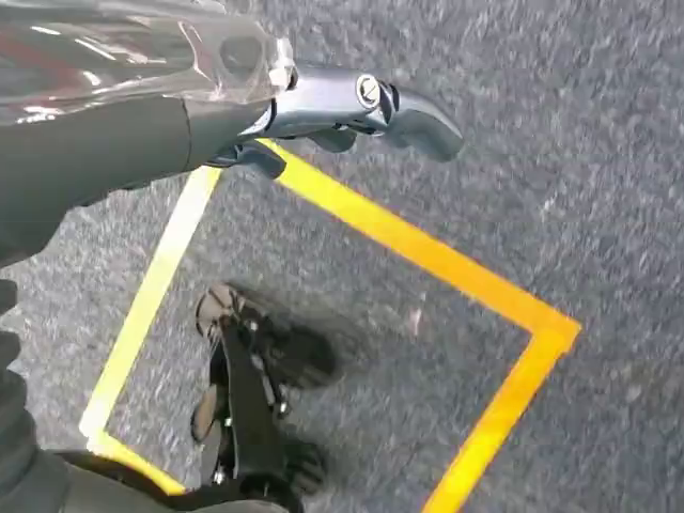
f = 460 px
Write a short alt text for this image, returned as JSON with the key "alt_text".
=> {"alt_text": "A robot hand seen from above a grey carpet marked with a yellow tape outline, with dark mechanical parts below."}
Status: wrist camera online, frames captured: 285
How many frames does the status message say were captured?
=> The status message says 285 frames were captured.
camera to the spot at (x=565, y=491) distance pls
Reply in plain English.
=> It's about 42 centimeters away.
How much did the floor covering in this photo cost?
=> The photo can't show what the floor covering cost, so I can't tell.
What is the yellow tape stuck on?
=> The yellow tape is stuck on the grey carpet.
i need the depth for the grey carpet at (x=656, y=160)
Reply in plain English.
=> I'd estimate 39 centimeters.
